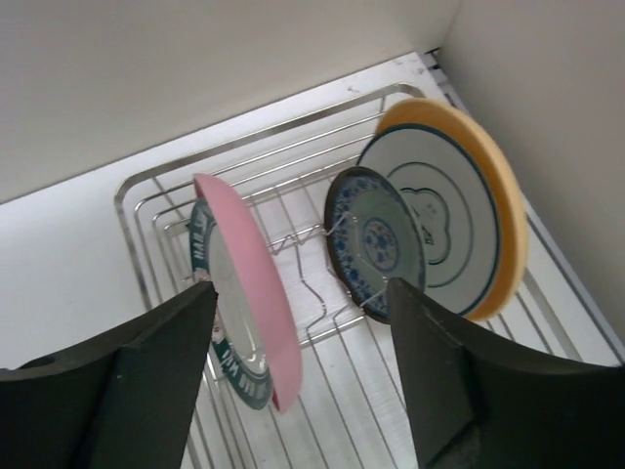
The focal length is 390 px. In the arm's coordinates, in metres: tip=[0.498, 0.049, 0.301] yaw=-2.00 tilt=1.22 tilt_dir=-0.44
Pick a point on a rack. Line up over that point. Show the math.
Rack: pixel (137, 200)
Where the gripper would land: (304, 344)
Offset right in the image: about -0.197 m
Offset up in the image: about 0.164 m
Image right, in the arm's axes = (cos(yaw), sin(yaw)) = (cos(-2.00), sin(-2.00)) = (-0.416, -0.909)
Image up, in the arm's axes = (-sin(yaw), cos(yaw)) = (0.909, -0.416)
Move = offset right * image right + offset up * image up = -0.197 * (-0.416, -0.909) + 0.164 * (0.909, -0.416) = (0.231, 0.111) m
New position = tip + move = (0.498, 0.049) + (0.231, 0.111) = (0.729, 0.160) m
Distance to move = sqrt(0.231^2 + 0.111^2) = 0.256 m
Lined up before moving (within 0.02 m)? 0.256 >= 0.02, so no
